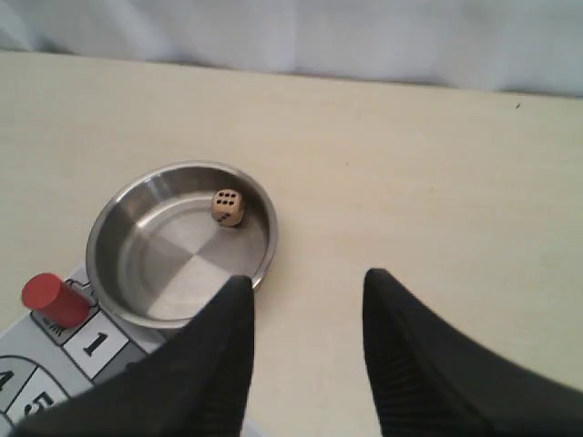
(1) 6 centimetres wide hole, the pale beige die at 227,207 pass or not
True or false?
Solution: True
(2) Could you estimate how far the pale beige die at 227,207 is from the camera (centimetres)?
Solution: 45.0 centimetres
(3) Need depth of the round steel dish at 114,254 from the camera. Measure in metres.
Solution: 0.440 metres
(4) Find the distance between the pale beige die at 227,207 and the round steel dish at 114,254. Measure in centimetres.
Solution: 11.8 centimetres
